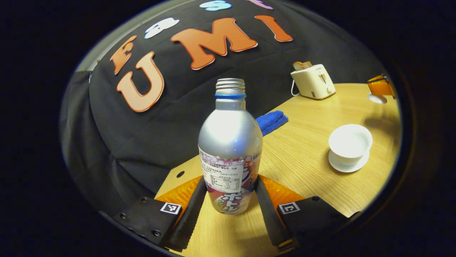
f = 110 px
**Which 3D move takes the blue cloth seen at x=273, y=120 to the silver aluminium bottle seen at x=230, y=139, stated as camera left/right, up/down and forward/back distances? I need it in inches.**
6.0 to the left, then 1.9 down, then 11.1 back

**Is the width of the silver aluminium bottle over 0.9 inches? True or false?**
True

